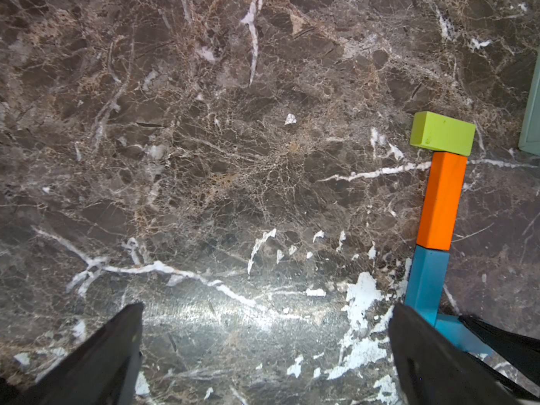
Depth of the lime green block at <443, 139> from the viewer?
Roughly 24.7 centimeters.
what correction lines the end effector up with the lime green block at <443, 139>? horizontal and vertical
Right 16.9 centimeters / up 0.4 centimeters.
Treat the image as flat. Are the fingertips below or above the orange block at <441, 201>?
Below.
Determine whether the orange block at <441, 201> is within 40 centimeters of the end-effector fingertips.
Yes.
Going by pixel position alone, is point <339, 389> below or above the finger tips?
Below.
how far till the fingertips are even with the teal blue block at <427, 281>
Roughly 12.1 centimeters.
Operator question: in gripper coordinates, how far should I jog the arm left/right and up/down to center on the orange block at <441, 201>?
Right 17.1 centimeters / down 4.9 centimeters.
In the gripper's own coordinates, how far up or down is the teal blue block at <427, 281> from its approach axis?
Down 11.7 centimeters.
